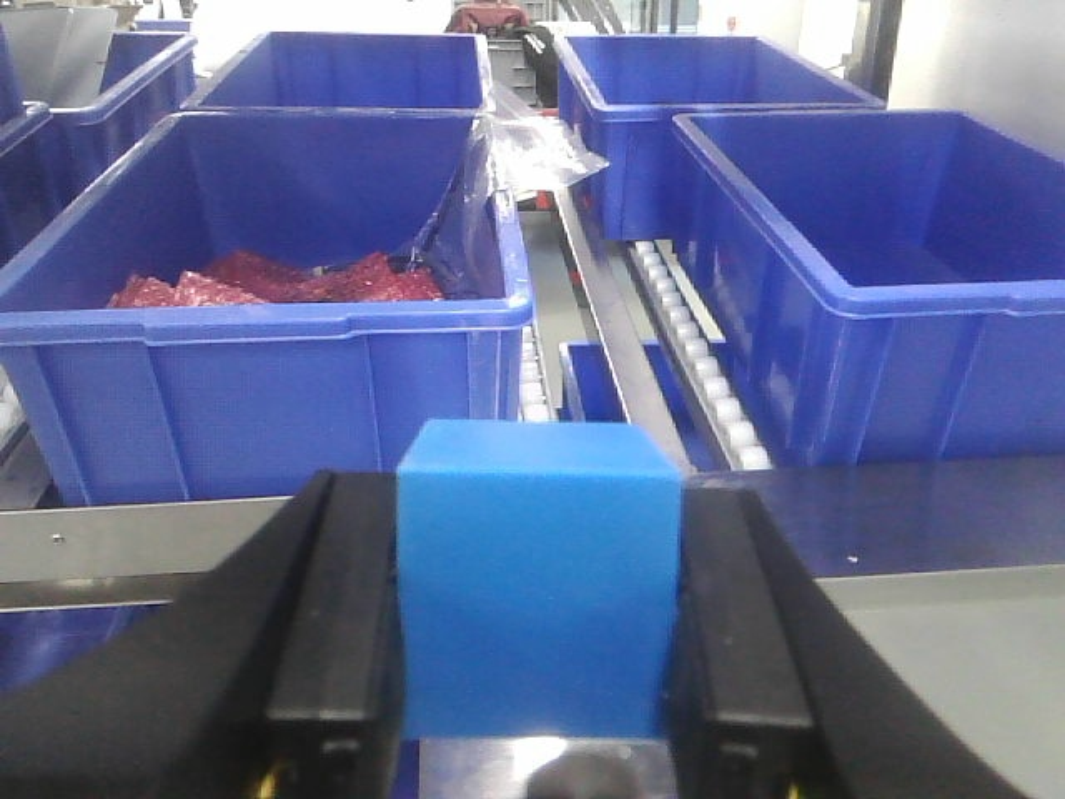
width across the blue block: 3 cm
